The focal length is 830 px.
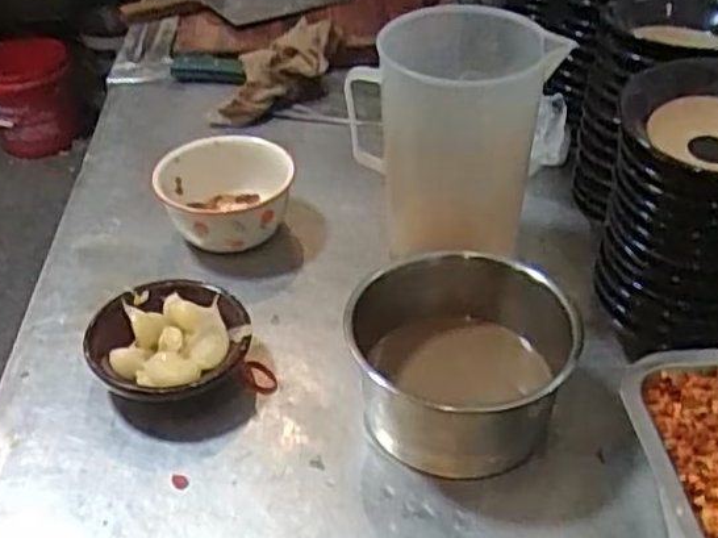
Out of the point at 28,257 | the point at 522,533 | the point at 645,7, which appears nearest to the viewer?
the point at 522,533

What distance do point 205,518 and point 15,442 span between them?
0.152m

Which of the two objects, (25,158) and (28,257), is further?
(25,158)

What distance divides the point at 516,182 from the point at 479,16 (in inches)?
5.53

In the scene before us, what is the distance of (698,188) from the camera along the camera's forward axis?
1.709 feet

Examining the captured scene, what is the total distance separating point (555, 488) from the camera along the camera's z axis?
556mm

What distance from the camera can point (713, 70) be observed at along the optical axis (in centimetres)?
56.9

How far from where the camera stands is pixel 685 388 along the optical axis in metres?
0.493

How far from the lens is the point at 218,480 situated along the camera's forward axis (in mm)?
572

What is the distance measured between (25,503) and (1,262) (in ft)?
5.292

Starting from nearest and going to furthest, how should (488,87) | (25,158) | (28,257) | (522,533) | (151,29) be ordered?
(522,533) < (488,87) < (151,29) < (28,257) < (25,158)

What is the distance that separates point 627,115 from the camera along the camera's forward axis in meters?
0.612

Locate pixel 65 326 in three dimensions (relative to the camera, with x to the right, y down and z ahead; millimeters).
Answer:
(-243, 48, 683)

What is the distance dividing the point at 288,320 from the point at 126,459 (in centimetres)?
18.0

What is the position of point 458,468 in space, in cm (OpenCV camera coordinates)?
(6.7, 13.4, 56.2)

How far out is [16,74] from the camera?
2151 millimetres

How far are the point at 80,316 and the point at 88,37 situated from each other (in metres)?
1.899

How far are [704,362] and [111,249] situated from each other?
519mm

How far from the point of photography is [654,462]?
1.466 feet

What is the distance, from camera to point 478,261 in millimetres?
621

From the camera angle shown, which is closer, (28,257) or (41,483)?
(41,483)

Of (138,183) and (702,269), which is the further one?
(138,183)

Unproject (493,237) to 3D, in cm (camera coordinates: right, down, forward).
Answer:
(12.6, -3.0, 77.4)
